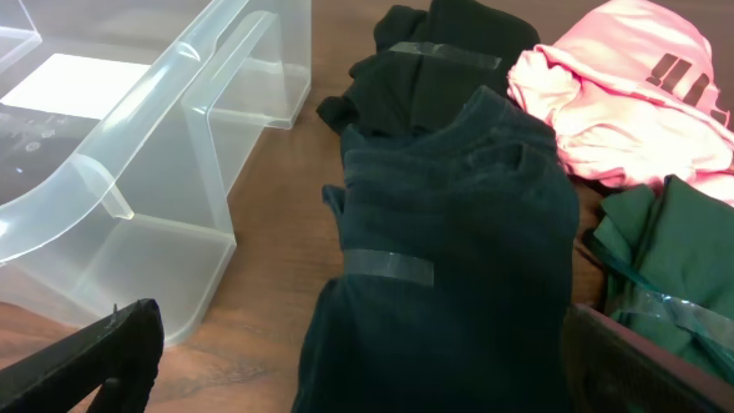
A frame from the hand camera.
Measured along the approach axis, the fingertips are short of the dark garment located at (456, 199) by 12.7 cm.
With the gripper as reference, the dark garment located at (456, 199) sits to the right.
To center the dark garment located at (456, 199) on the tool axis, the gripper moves 5.2 cm right and 2.7 cm down.
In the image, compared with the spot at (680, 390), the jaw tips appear higher.
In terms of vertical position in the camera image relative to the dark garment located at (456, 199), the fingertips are further down.
